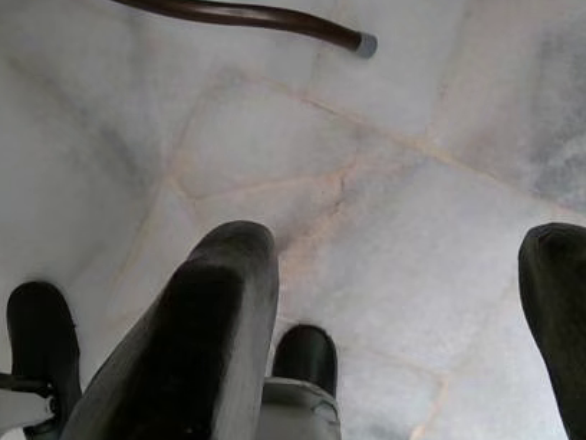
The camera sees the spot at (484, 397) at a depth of 62.8 cm.
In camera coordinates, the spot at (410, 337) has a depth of 64.1 cm.
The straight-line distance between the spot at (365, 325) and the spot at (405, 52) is 32.1 cm.
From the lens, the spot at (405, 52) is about 67.9 cm away.
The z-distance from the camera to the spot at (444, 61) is 67.5 cm.
